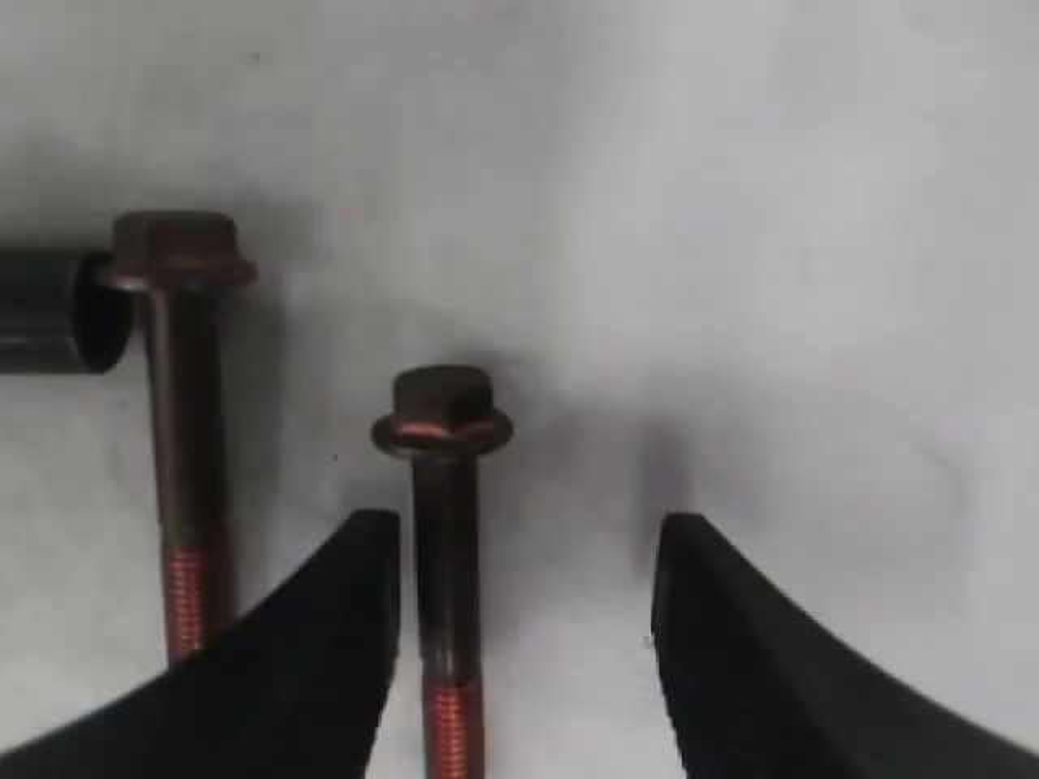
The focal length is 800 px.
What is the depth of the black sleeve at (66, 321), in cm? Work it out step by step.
Actual size ≈ 1.8 cm
Edge pixels: (66, 247), (66, 374)
Size in pixels = 374 - 247 = 127 px
Depth = focal length · actual size / size in pixels = 800 · 1.8 / 127 = 11.3 cm
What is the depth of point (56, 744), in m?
0.061
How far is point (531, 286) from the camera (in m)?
0.127
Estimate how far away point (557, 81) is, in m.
0.122
